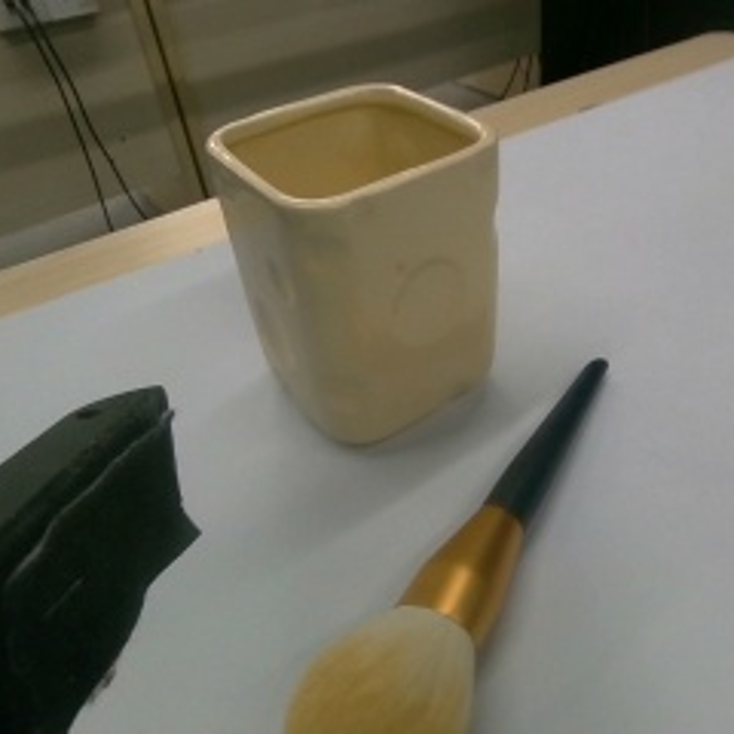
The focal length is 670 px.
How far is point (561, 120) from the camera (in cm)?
49.4
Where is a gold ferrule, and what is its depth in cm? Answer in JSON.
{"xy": [460, 579], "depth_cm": 19.3}
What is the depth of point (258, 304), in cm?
25.3
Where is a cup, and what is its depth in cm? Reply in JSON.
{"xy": [344, 160], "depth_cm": 26.9}
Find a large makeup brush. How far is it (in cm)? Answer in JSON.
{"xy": [389, 680], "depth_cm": 16.2}
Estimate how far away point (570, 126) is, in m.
0.48
